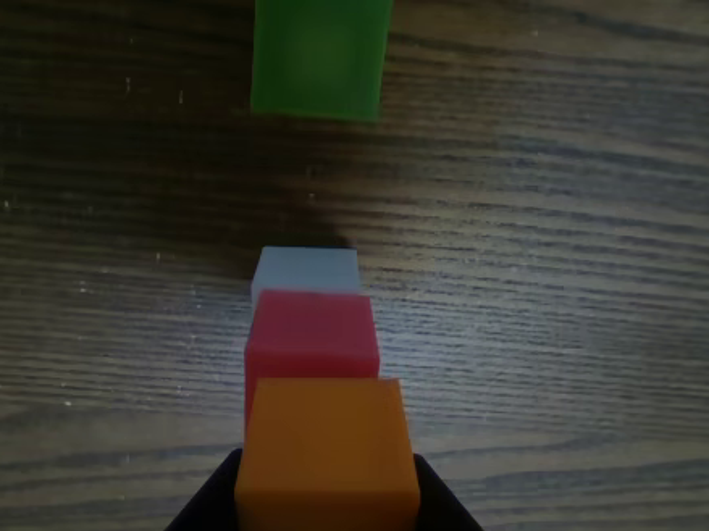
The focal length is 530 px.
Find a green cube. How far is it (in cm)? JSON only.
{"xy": [318, 58], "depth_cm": 10.0}
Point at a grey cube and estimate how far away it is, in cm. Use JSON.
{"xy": [306, 270], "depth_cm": 13.2}
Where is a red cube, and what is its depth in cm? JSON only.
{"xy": [310, 338], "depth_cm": 10.8}
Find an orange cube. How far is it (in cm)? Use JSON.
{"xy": [330, 468], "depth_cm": 7.8}
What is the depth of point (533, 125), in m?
0.131
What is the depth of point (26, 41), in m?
0.123
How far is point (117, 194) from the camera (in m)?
0.137
